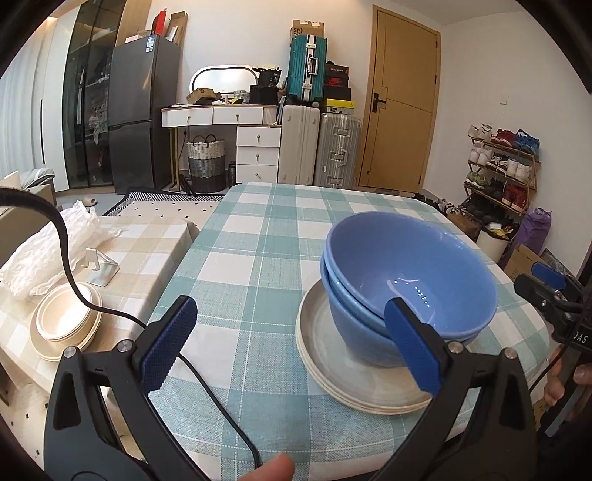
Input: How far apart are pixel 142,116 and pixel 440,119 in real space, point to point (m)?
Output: 3.525 meters or so.
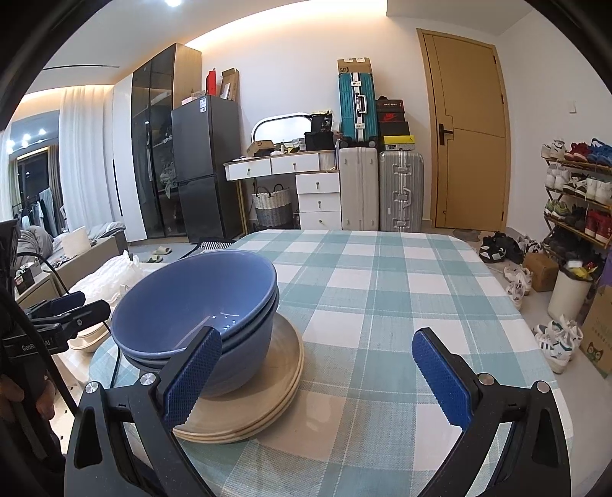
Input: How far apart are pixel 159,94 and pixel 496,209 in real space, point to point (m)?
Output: 3.887 meters or so.
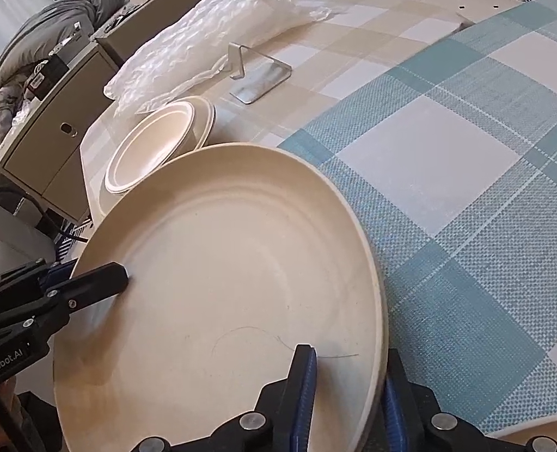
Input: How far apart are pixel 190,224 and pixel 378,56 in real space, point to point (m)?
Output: 0.307 meters or so.
